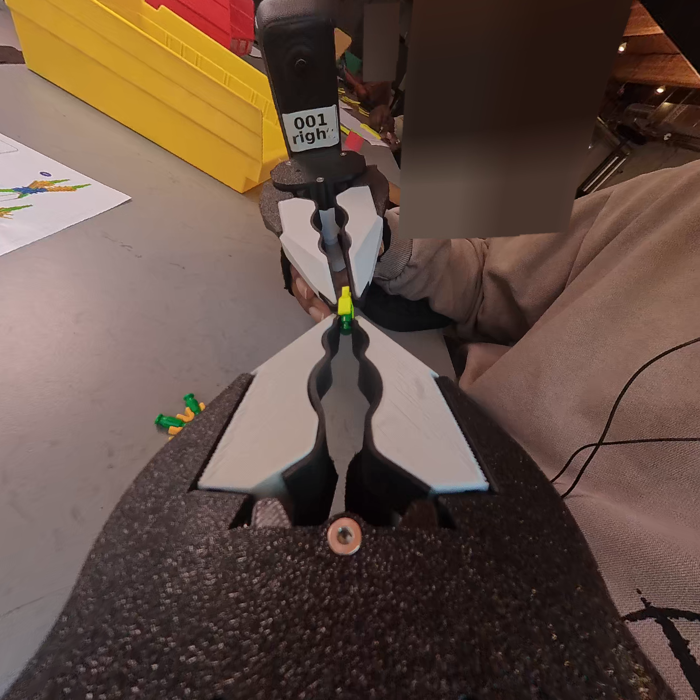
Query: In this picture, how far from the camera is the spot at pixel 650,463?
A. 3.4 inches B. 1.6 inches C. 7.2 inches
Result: C
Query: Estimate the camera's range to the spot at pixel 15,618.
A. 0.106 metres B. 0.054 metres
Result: A
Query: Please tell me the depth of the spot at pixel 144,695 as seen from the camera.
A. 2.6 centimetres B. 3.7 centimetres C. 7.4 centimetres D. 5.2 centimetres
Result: B
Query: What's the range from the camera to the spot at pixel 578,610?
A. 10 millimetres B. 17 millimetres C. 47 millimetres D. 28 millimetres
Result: C
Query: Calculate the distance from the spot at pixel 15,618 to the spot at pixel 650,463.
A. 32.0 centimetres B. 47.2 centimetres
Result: A
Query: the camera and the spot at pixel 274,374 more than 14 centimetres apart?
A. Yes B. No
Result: B
